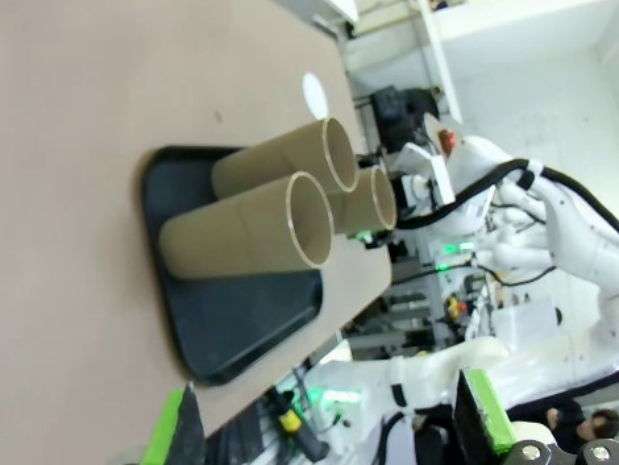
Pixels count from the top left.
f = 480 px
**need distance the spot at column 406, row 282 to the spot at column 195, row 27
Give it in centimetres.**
approximately 210.4 centimetres

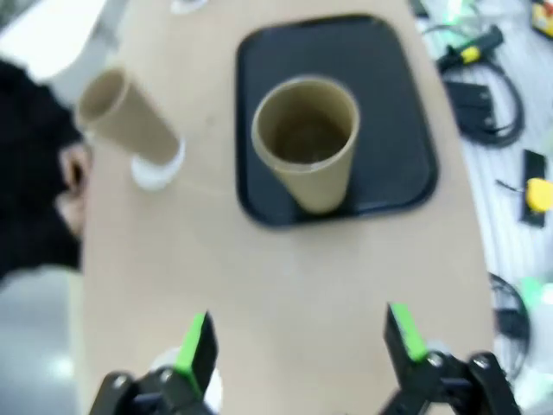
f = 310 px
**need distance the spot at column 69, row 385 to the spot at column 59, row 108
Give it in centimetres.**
approximately 161.6 centimetres

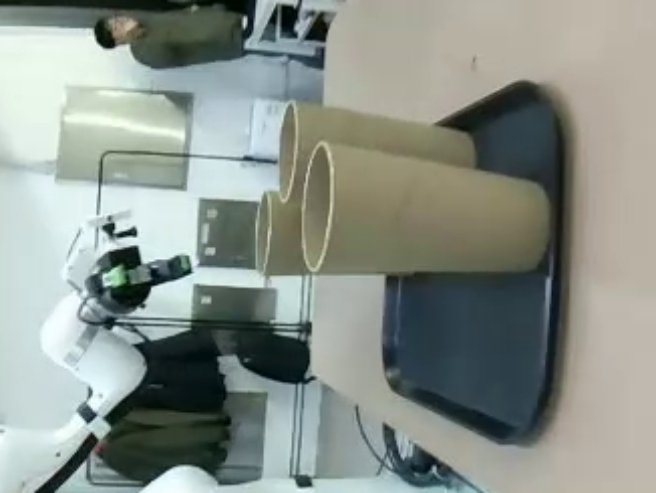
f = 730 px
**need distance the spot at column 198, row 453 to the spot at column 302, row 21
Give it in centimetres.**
approximately 241.3 centimetres

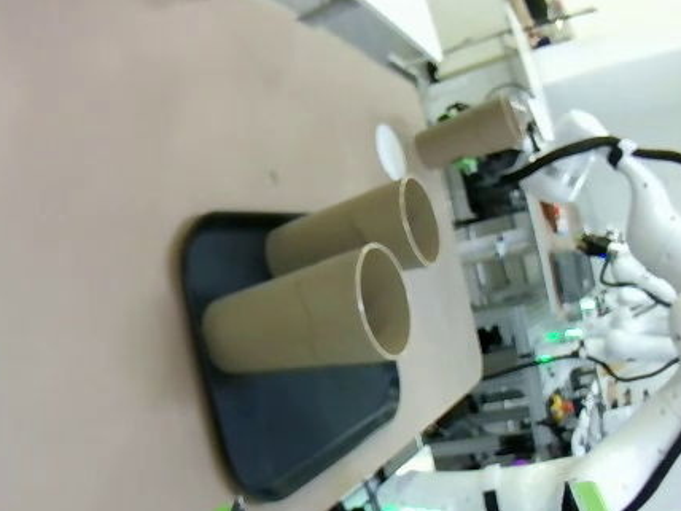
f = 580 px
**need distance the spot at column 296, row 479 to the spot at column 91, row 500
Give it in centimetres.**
approximately 22.4 centimetres

